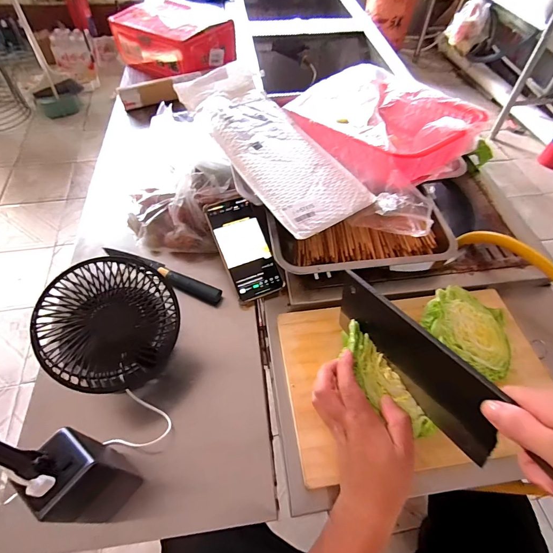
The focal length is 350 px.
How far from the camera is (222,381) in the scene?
465 millimetres

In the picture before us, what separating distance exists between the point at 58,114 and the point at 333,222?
233.0cm

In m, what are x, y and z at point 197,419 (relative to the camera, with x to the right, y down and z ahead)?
(-0.099, 0.180, 0.437)

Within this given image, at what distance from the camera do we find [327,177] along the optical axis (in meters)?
0.52

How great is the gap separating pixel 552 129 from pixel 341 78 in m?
2.27

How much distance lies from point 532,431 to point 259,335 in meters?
0.34

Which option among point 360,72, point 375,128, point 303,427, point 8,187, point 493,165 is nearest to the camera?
point 303,427

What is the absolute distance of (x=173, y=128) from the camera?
602mm

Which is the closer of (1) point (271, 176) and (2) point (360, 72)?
(1) point (271, 176)

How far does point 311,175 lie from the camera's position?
0.52 m

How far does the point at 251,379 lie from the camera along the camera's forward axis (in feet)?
1.51

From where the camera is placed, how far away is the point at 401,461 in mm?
317

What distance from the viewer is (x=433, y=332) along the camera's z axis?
413mm

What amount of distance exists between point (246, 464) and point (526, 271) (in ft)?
1.64

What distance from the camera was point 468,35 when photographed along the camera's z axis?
2180mm

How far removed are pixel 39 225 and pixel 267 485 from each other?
1661 millimetres

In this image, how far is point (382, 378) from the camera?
1.221ft

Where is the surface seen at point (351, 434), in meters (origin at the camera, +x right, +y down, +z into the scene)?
(0.074, 0.156, 0.343)

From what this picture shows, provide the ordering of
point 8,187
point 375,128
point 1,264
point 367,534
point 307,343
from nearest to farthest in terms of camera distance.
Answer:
point 367,534 → point 307,343 → point 375,128 → point 1,264 → point 8,187

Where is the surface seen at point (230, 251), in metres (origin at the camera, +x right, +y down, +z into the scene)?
(-0.072, -0.038, 0.538)

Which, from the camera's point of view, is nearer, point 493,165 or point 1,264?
point 1,264

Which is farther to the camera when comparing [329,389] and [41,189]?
[41,189]

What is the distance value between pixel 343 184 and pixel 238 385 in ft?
1.07
